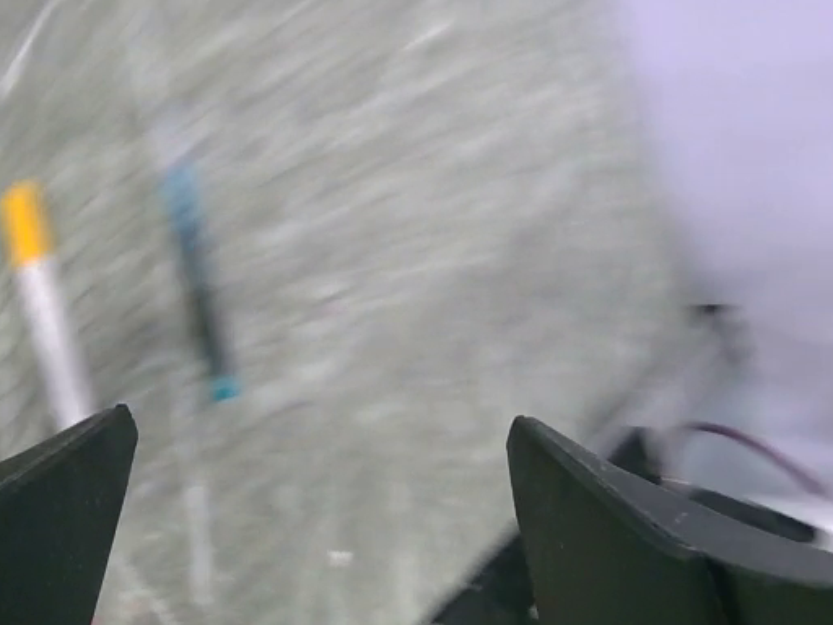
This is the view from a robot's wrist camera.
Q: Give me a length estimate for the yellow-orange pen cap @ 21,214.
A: I'd put the yellow-orange pen cap @ 21,214 at 3.3 centimeters.
